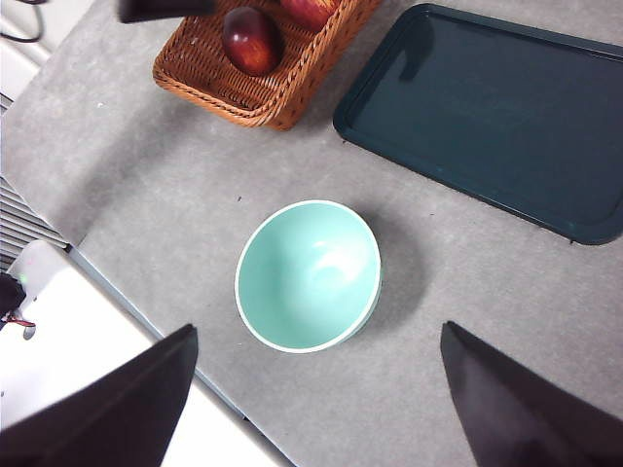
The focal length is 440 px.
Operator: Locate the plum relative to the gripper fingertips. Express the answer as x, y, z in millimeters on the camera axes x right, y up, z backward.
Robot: (-70, 224, -323)
